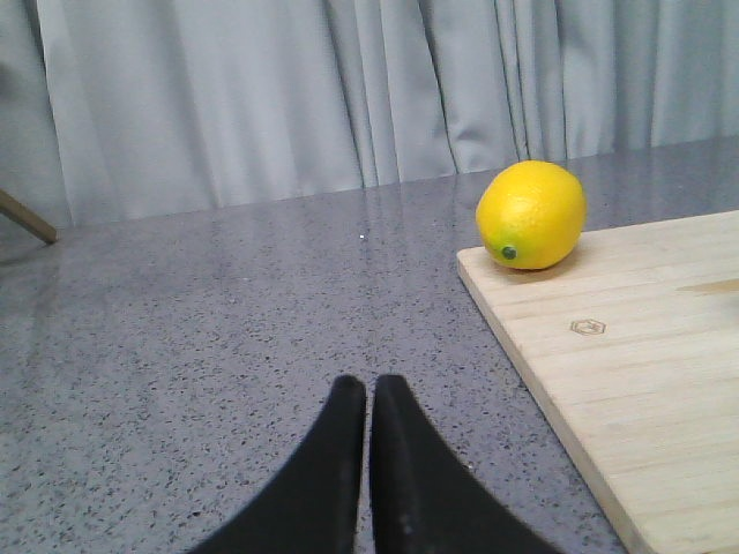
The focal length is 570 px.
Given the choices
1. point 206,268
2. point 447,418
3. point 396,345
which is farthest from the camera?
point 206,268

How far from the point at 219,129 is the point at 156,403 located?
0.466 m

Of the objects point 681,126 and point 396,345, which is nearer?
point 396,345

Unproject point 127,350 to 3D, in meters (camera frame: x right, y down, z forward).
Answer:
(-0.163, 0.065, 0.385)

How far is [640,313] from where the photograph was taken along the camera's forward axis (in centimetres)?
30.6

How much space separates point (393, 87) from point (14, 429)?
527 millimetres

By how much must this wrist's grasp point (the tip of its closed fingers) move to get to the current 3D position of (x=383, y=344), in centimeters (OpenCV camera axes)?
(0.9, 2.3, 23.2)

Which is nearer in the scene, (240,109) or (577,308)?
(577,308)

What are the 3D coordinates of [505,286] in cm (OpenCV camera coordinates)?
(8.4, 2.1, 35.6)

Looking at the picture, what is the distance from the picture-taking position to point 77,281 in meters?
0.532

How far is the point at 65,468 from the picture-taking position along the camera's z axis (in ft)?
0.907

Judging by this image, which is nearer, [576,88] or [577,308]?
[577,308]

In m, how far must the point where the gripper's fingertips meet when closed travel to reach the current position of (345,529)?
0.050

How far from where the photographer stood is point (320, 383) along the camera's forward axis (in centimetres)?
31.6

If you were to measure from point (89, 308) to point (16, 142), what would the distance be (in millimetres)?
336

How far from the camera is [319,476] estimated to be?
7.8cm

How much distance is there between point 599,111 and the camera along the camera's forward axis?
0.722m

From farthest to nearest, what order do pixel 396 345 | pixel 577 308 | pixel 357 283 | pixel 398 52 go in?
1. pixel 398 52
2. pixel 357 283
3. pixel 396 345
4. pixel 577 308

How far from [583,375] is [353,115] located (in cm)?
52.5

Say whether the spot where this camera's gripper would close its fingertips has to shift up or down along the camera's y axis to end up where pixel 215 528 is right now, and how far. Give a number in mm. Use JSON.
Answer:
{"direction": "down", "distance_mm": 76}

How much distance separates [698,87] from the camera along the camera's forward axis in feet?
2.396

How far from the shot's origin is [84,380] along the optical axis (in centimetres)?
35.4

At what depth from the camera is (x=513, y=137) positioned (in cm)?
72.8

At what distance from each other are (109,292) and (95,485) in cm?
26.1

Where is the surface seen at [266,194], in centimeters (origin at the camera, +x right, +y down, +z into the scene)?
(-13.5, -7.7, 74.0)

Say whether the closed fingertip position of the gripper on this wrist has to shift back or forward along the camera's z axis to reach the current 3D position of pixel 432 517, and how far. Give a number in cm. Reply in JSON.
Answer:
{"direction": "back", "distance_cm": 4.7}

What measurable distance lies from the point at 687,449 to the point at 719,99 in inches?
27.24
